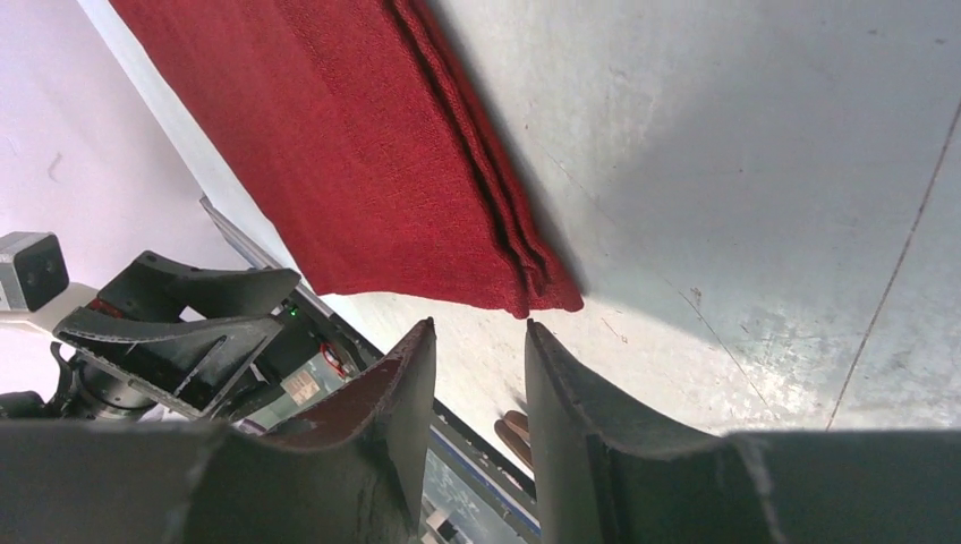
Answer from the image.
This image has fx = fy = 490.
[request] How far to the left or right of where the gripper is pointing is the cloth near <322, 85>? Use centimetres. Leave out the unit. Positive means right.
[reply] -6
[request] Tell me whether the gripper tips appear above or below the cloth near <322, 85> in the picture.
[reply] below
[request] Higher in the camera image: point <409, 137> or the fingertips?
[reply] point <409, 137>
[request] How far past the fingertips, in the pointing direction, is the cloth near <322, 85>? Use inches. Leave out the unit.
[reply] 3
